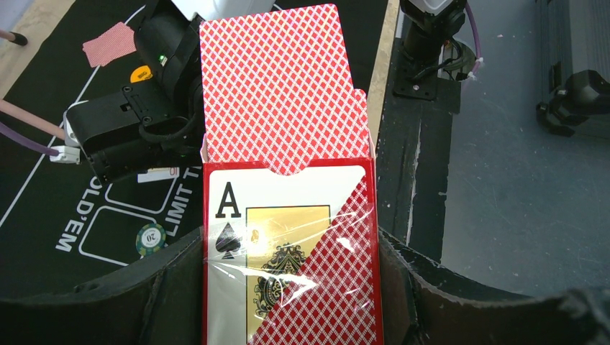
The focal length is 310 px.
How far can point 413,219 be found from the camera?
44.2cm

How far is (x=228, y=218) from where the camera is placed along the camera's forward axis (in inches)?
4.42

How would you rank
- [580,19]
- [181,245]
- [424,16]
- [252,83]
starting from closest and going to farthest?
[181,245] < [252,83] < [424,16] < [580,19]

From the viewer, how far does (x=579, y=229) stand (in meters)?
0.44

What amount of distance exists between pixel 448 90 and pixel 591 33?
20.6cm

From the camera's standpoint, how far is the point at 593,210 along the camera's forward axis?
1.468 feet

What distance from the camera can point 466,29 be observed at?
0.57m

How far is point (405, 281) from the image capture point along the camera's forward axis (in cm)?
8.8

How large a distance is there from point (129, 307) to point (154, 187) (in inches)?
17.33

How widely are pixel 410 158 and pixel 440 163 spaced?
4.6 cm

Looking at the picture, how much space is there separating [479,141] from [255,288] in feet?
1.59

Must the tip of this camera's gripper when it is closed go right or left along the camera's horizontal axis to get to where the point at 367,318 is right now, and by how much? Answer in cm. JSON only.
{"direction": "right", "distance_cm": 2.8}

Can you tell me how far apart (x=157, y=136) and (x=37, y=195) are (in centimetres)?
34.6

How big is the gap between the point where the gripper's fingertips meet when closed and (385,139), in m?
0.38

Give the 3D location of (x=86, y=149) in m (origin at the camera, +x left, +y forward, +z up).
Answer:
(0.174, 0.238, 0.020)

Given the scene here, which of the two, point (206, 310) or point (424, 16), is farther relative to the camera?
point (424, 16)

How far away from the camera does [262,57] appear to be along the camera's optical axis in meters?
0.13

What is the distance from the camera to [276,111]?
0.12 metres

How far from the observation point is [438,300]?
68 millimetres

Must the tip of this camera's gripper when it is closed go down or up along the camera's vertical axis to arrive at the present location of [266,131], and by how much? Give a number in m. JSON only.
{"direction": "up", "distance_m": 0.041}

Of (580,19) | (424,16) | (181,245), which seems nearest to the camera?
(181,245)

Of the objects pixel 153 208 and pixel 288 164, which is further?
pixel 153 208

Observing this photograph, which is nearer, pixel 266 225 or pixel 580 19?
pixel 266 225

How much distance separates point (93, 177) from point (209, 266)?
1.530ft

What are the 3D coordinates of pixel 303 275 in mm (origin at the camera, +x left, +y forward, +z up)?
(2, 108, -35)

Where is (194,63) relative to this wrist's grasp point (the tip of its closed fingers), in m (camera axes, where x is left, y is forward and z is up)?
(0.074, 0.069, 0.103)

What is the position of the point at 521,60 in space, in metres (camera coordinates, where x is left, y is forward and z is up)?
(-0.378, 0.546, 0.205)
